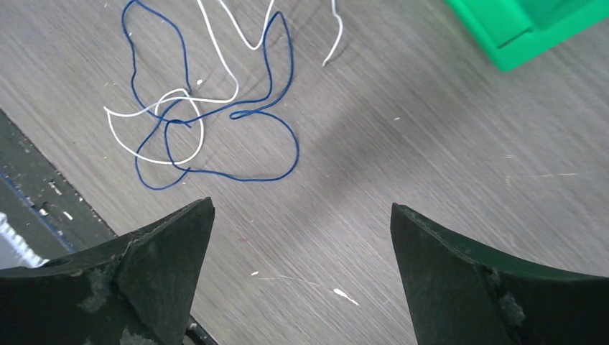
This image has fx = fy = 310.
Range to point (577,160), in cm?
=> 22.2 centimeters.
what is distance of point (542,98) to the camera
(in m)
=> 0.219 meters.
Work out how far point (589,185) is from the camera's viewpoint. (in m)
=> 0.223 meters.
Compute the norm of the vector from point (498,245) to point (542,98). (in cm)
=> 11.5 centimeters.
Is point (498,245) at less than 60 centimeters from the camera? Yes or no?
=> Yes.
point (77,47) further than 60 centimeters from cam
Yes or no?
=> No.
